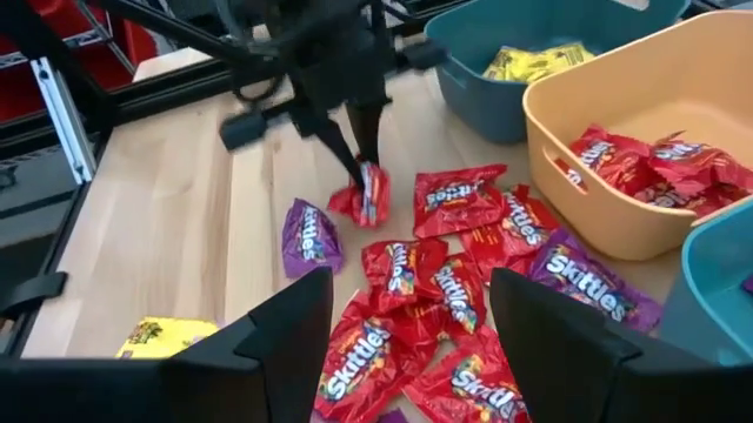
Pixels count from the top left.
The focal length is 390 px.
The actual distance between the teal bin at (532, 25) and the purple packet at (312, 248) is close to 14 inches.
Between the teal bin at (532, 25) and the orange bin at (662, 87), the nearer to the camera turns out to be the orange bin.
The purple packet at (312, 248) has a depth from the camera of 13 inches.
Side to side, the width of the red packet at (459, 197) is about 3 inches.
